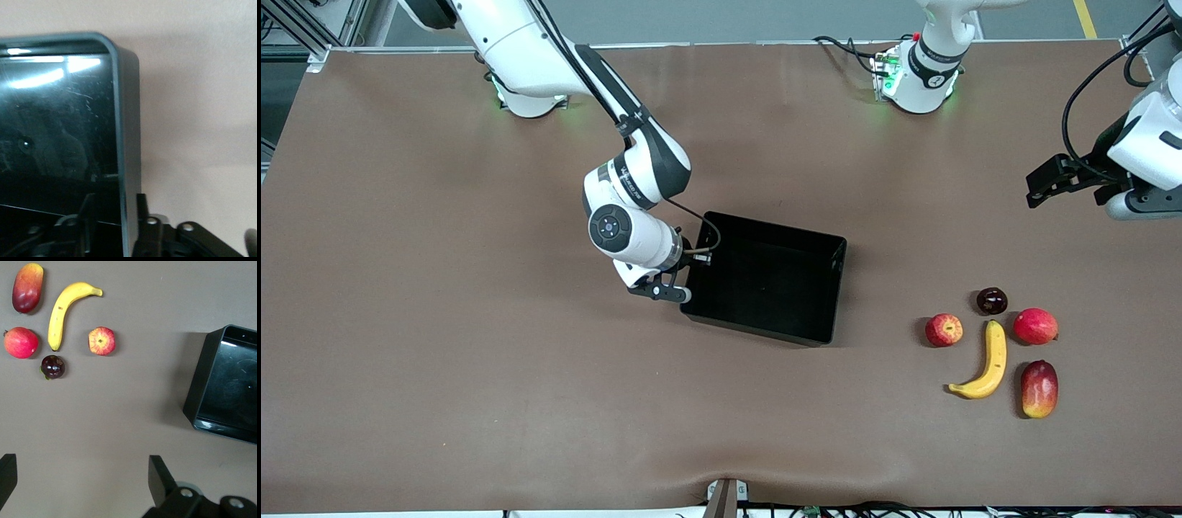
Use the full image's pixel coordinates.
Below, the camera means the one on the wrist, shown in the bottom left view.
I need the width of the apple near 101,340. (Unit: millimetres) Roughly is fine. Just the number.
62
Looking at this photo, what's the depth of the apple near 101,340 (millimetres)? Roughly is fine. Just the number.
524
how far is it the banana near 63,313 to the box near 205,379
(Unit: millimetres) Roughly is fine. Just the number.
368
